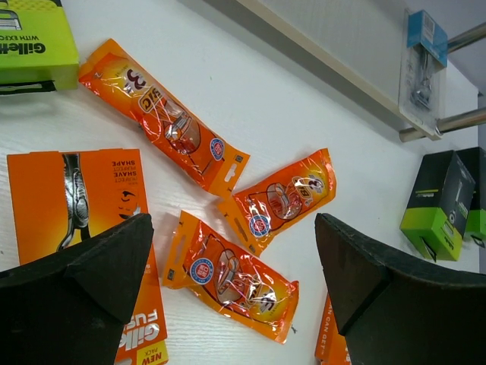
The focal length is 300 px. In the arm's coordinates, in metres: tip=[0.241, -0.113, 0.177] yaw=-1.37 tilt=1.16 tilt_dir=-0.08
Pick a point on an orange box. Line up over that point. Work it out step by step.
Orange box: pixel (71, 195)
Where the gripper would land: (146, 231)
Error right in the picture ≈ -0.068 m
Error up in the picture ≈ 0.026 m
Picture right, in the arm's axes = (cos(yaw), sin(yaw)) = (cos(-1.37), sin(-1.37)) = (0.199, -0.980)
Picture up, in the arm's axes = (-sin(yaw), cos(yaw)) = (0.980, 0.199)
Move = error right × picture right + error up × picture up = -0.068 × (0.199, -0.980) + 0.026 × (0.980, 0.199) = (0.012, 0.072) m
Target = tip + move = (0.241, -0.113) + (0.012, 0.072) = (0.253, -0.041) m
Length of the move = √(0.012² + 0.072²) = 0.073 m
Lined up before the move (within 0.02 m)? 0.073 ≥ 0.02, so no
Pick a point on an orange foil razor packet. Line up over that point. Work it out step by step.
Orange foil razor packet: pixel (263, 209)
Where the gripper would land: (146, 231)
Error right in the picture ≈ 0.128 m
Error up in the picture ≈ 0.027 m
Picture right, in the arm's axes = (cos(yaw), sin(yaw)) = (cos(-1.37), sin(-1.37)) = (0.199, -0.980)
Picture up, in the arm's axes = (-sin(yaw), cos(yaw)) = (0.980, 0.199)
Move = error right × picture right + error up × picture up = 0.128 × (0.199, -0.980) + 0.027 × (0.980, 0.199) = (0.052, -0.120) m
Target = tip + move = (0.241, -0.113) + (0.052, -0.120) = (0.293, -0.233) m
Length of the move = √(0.052² + (-0.120)²) = 0.131 m
Lined up before the move (within 0.02 m)? 0.131 ≥ 0.02, so no
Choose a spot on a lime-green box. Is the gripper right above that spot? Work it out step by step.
Lime-green box: pixel (39, 60)
Where the gripper would land: (146, 231)
Error right in the picture ≈ -0.098 m
Error up in the picture ≈ 0.120 m
Picture right, in the arm's axes = (cos(yaw), sin(yaw)) = (cos(-1.37), sin(-1.37)) = (0.199, -0.980)
Picture up, in the arm's axes = (-sin(yaw), cos(yaw)) = (0.980, 0.199)
Move = error right × picture right + error up × picture up = -0.098 × (0.199, -0.980) + 0.120 × (0.980, 0.199) = (0.098, 0.120) m
Target = tip + move = (0.241, -0.113) + (0.098, 0.120) = (0.339, 0.007) m
Length of the move = √(0.098² + 0.120²) = 0.155 m
Lined up (within 0.02 m)? 0.155 ≥ 0.02, so no
